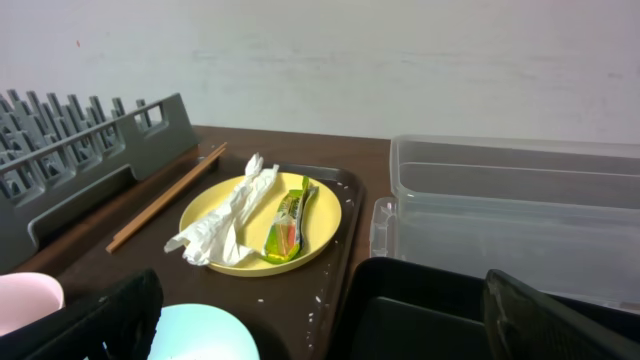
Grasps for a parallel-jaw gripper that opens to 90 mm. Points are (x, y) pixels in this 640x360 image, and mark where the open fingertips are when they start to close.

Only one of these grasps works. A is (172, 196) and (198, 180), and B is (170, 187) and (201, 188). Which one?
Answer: B

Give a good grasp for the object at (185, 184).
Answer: [[182, 175], [213, 182]]

